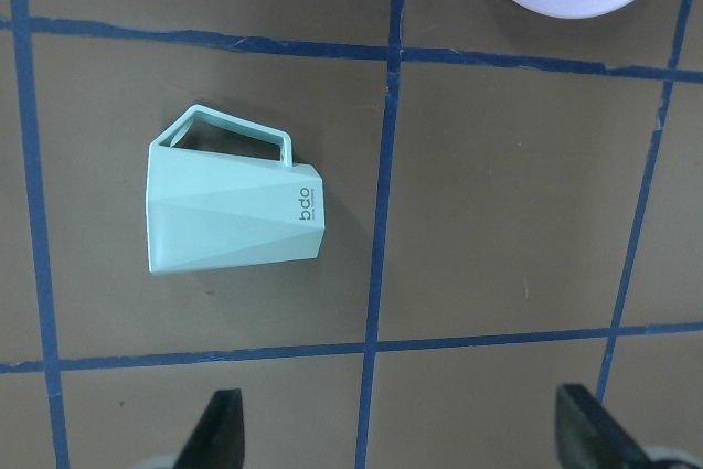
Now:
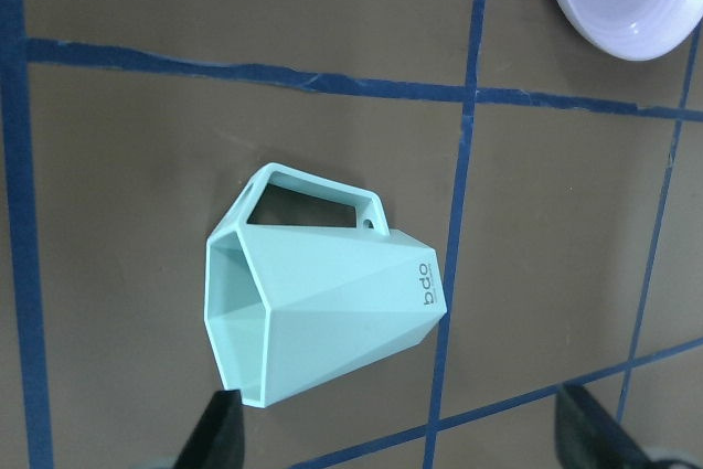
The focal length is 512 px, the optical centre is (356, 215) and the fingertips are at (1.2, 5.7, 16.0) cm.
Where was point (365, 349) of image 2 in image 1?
[241, 245]
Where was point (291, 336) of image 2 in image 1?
[168, 222]
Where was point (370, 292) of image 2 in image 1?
[245, 202]
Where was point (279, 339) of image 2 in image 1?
[157, 223]
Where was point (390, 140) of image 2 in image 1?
[313, 92]
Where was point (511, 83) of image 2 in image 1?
[440, 43]
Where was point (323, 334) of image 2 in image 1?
[198, 227]
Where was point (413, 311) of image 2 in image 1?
[287, 222]
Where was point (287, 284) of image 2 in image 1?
[170, 185]
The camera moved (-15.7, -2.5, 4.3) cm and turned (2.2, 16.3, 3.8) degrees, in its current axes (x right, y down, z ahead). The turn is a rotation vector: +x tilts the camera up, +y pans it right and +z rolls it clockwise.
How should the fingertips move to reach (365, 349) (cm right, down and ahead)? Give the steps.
Match in image 1: (241, 245)
Lens distortion: small
With the camera's turn undone = (241, 245) rotated by (-2.2, -16.3, -3.8) degrees = (75, 283)
Shift in x = 75 - 365 = -290 px
Pixels from centre = 75 - 356 = -281 px
Depth = (focal length × move right - pixels from centre × move ahead) / shift = (512 × (-15.7) - (-281) × 4.3) / (-290) = (-8038.4 - (-1208.3)) / (-290) = -6830.1 / (-290) = 23.6 cm
Right of the camera = (x - centre x) × depth / focal length = (365 - 356) × 23.6 / 512 = 0.4 cm
Down from the camera = (y - centre y) × depth / focal length = (349 - 215) × 23.6 / 512 = 6.2 cm
Offset = (right, down, depth) - fingertips = (0.4, 6.2, 23.6) - (1.2, 5.7, 16.0) = (-0.8, 0.5, 7.6) cm
Between the fingers? no
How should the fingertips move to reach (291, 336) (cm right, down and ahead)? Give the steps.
Match in image 1: (168, 222)
Lens distortion: small
With the camera's turn undone = (168, 222) rotated by (-2.2, -16.3, -3.8) degrees = (-21, 265)
Shift in x = -21 - 291 = -312 px
Pixels from centre = -21 - 356 = -377 px
Depth = (focal length × move right - pixels from centre × move ahead) / shift = (512 × (-15.7) - (-377) × 4.3) / (-312) = (-8038.4 - (-1621.1)) / (-312) = -6417.3 / (-312) = 20.6 cm
Right of the camera = (x - centre x) × depth / focal length = (291 - 356) × 20.6 / 512 = -2.6 cm
Down from the camera = (y - centre y) × depth / focal length = (336 - 215) × 20.6 / 512 = 4.9 cm
Offset = (right, down, depth) - fingertips = (-2.6, 4.9, 20.6) - (1.2, 5.7, 16.0) = (-3.8, -0.8, 4.6) cm
Between the fingers? no
